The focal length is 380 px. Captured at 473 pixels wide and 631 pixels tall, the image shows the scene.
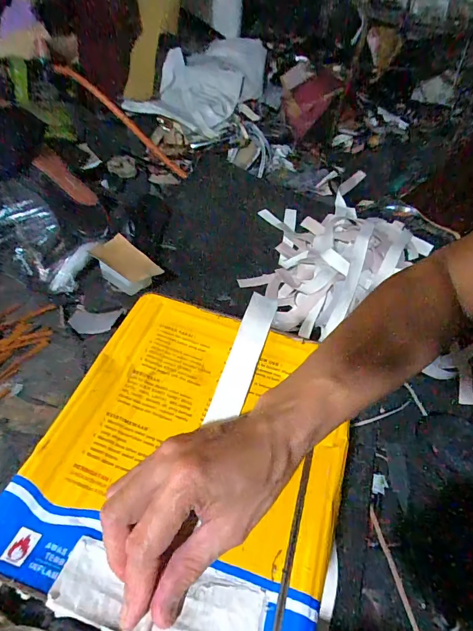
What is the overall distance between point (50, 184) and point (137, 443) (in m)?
0.746

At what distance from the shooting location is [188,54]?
123.6 cm

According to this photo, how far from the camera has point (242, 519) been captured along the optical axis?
0.233m

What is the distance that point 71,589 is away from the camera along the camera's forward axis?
226 millimetres

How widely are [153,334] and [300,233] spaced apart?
0.626 meters

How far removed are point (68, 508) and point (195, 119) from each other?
118.4cm

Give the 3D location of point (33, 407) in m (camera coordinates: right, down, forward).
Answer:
(-0.308, 0.140, 0.569)

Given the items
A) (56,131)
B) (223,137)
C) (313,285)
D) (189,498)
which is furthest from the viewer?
(223,137)

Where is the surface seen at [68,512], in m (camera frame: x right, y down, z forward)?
(-0.117, 0.136, 0.260)

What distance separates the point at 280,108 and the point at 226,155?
32.3cm

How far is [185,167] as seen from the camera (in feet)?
3.492

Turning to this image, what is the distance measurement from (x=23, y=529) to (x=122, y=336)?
17.0cm

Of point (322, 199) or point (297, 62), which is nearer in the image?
point (322, 199)

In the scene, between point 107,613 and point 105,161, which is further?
point 105,161

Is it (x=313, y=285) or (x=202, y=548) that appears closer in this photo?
(x=202, y=548)

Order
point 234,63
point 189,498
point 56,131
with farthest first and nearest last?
point 234,63 > point 56,131 > point 189,498

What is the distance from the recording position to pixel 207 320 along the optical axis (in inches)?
14.91

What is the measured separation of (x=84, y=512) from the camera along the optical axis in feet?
0.860

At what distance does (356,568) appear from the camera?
456 mm

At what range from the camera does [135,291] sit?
0.778 meters

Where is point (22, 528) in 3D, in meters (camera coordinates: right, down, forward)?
(-0.142, 0.141, 0.249)

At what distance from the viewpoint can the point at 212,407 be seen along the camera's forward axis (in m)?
0.325

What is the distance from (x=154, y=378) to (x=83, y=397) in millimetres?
61
